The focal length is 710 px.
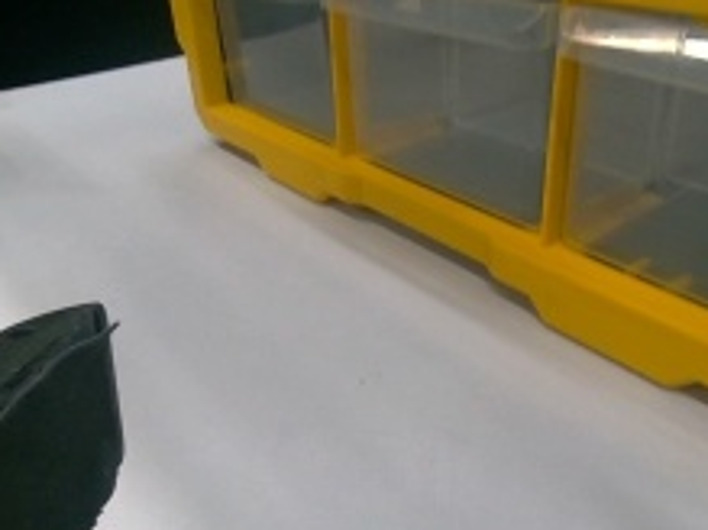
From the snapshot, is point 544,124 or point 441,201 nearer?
point 544,124

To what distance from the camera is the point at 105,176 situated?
1.299ft

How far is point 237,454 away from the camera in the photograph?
20.3cm

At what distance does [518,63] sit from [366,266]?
4.02 inches

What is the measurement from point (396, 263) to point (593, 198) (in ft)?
0.303

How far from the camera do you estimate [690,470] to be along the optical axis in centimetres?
18.5

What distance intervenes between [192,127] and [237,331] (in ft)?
0.791

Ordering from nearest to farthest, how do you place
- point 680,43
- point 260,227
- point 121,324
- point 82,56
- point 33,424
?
point 33,424
point 680,43
point 121,324
point 260,227
point 82,56

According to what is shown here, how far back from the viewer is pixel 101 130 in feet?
1.530

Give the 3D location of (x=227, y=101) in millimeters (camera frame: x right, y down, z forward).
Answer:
(-72, -94, 414)

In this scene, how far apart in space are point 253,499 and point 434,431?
55mm

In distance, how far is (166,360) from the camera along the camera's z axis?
24.5 cm

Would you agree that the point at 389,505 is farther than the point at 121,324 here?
No

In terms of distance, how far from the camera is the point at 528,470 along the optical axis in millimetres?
190

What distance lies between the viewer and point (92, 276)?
298 millimetres

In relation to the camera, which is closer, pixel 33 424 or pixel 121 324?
pixel 33 424

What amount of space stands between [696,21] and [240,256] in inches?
7.75

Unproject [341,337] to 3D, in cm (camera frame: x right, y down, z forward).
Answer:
(-0.4, 2.6, 24.9)

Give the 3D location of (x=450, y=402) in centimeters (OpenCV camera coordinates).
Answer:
(3.0, 4.3, 21.6)

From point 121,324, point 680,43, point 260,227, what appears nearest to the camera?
point 680,43

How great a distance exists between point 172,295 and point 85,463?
20.5cm

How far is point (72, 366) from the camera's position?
0.258 feet

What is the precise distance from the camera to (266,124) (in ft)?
1.257
